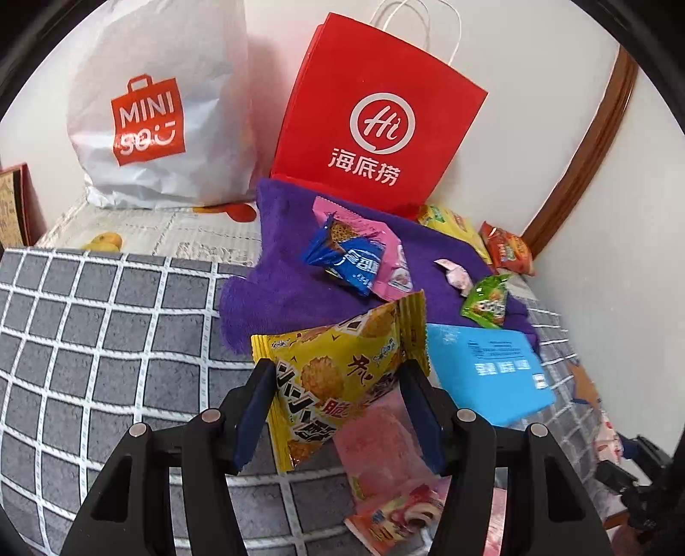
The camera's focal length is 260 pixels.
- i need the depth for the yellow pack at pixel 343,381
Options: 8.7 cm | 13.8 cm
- 8.7 cm
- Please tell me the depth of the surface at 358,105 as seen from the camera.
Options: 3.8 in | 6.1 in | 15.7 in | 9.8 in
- 9.8 in
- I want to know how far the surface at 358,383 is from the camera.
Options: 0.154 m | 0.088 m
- 0.088 m
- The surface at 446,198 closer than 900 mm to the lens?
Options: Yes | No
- Yes
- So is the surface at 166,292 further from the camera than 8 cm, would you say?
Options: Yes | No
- Yes
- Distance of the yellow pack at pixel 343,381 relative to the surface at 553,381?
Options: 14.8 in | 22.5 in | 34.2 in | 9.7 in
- 14.8 in
